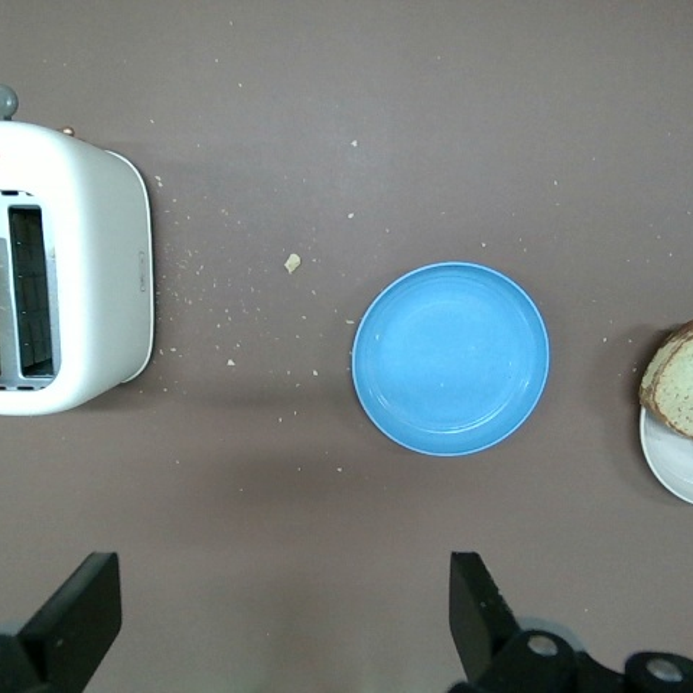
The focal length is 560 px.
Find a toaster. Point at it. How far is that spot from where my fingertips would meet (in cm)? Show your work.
Where the fingertips would meet: pixel (287, 564), depth ≈ 16.4 cm
Toaster: pixel (62, 208), depth ≈ 40.7 cm
Forward = object depth − fingertip depth = 40.7 − 16.4 = 24.3 cm
Right of the fingertips ≈ -17.9 cm
Down from the fingertips ≈ -16.8 cm
Distance = √(forward² + right² + down²) = √(24.3² + (-17.9)² + (-16.8)²) = 34.5 cm
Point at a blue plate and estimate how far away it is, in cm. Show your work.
Pixel: (451, 347)
Edge pixels: (352, 359), (549, 359)
Span in pixels = 549 − 352 = 197 px
Physical span ≈ 19.8 cm
Depth = focal length × physical span ÷ span in pixels = 560 × 19.8 ÷ 197 = 56.3 cm
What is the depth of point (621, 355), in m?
0.584
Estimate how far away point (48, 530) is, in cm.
62.0
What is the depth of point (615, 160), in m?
0.551
